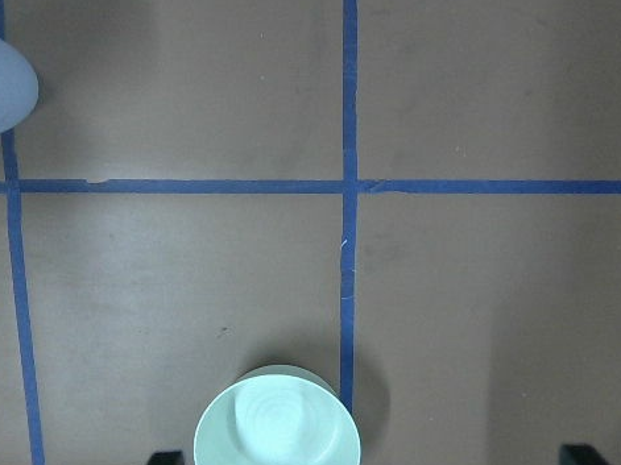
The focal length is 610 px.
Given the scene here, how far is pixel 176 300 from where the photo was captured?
460 millimetres

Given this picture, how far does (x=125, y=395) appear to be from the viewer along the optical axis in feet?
1.566

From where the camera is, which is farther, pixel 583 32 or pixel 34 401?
pixel 34 401

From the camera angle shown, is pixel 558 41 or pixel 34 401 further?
pixel 34 401

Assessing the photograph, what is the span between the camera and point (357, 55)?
42.1 cm

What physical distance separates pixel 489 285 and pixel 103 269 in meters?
0.286

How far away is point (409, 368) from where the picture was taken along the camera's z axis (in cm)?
46.4

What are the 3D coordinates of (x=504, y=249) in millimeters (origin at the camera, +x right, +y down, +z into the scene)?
(141, 12, 444)

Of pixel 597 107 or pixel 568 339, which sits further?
pixel 568 339

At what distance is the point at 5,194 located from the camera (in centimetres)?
45.0

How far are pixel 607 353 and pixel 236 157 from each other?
1.025 ft

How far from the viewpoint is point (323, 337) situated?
1.515 ft

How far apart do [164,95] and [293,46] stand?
0.096m

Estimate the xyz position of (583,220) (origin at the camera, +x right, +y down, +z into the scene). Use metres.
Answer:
(0.196, -0.009, 0.437)

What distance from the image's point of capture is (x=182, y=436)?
48.2 centimetres

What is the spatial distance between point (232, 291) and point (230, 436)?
11.4cm

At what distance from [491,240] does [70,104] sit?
0.314 m

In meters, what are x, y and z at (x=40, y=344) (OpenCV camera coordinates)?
(-0.206, 0.086, 0.472)

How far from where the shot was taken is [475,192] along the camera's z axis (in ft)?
1.432

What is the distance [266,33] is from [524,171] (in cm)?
20.3

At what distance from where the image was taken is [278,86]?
42.7cm
